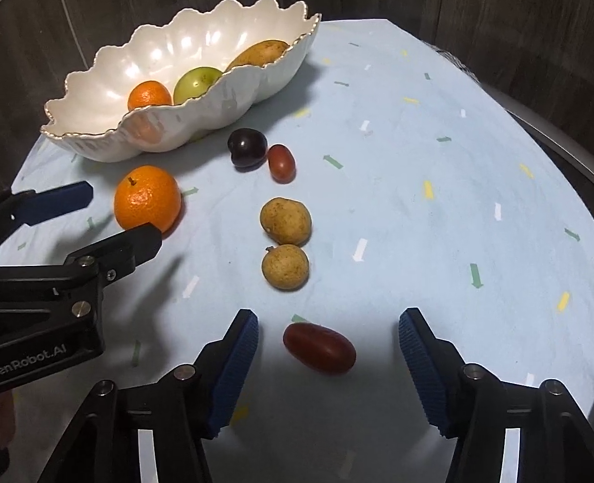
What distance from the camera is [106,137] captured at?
0.504 feet

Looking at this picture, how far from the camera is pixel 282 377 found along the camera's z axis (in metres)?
0.124

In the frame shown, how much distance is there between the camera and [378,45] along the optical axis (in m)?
0.294

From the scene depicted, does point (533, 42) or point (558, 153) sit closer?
point (533, 42)

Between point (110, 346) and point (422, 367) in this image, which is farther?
point (110, 346)

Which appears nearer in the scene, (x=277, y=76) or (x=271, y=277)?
(x=271, y=277)

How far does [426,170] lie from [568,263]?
0.118 metres

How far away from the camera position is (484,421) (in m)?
0.050

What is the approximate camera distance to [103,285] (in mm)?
98

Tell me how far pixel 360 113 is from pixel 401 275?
0.143m

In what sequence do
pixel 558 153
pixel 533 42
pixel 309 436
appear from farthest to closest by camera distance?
pixel 558 153
pixel 533 42
pixel 309 436

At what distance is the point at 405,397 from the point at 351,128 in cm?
18.3

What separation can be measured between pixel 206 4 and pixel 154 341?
0.585 m

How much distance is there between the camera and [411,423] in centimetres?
10.4

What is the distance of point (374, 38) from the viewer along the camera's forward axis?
0.306 m

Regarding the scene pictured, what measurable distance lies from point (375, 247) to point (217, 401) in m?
0.112

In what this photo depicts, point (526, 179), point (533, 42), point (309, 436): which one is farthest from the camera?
point (533, 42)

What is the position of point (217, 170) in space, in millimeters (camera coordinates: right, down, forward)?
(-57, -50, 200)

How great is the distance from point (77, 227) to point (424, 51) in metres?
0.397

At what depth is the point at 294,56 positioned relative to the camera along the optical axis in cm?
18.1

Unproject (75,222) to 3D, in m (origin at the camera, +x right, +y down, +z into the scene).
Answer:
(-0.183, -0.014, 0.191)

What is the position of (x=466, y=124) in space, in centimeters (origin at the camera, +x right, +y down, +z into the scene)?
(13.9, -9.8, 20.1)

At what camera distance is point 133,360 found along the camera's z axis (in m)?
0.133
